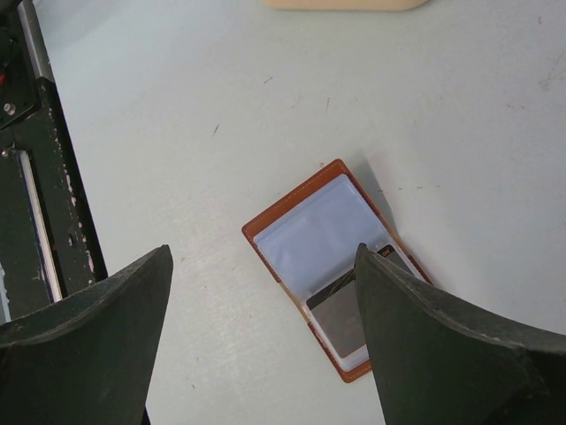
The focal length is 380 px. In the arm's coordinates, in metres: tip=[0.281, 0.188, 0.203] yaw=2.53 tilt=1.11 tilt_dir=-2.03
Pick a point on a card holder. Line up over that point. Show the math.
Card holder: pixel (305, 235)
Where the gripper would land: (326, 272)
Error right in the image ≈ -0.017 m
Error up in the image ≈ 0.031 m
Image right, in the arm's axes = (cos(yaw), sin(yaw)) = (cos(2.53), sin(2.53)) = (-0.819, 0.574)
Image up, in the arm's axes = (-sin(yaw), cos(yaw)) = (-0.574, -0.819)
Move = error right × image right + error up × image up = -0.017 × (-0.819, 0.574) + 0.031 × (-0.574, -0.819) = (-0.004, -0.035) m
Target = tip + move = (0.281, 0.188) + (-0.004, -0.035) = (0.277, 0.153) m
Distance to move = √((-0.004)² + (-0.035)²) = 0.035 m
Lined up already (within 0.02 m)? 0.035 ≥ 0.02, so no
